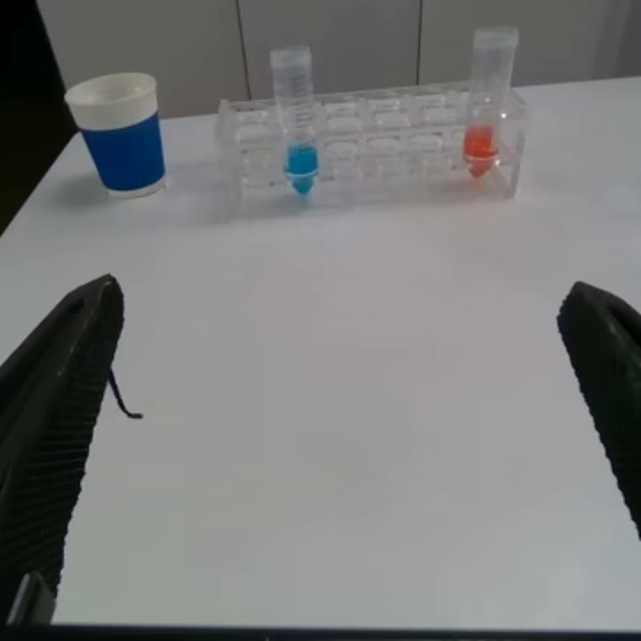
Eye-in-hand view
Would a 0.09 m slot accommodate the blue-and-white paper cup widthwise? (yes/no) Yes.
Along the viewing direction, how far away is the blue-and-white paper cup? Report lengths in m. 0.467 m.
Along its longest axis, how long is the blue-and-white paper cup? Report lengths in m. 0.107 m.
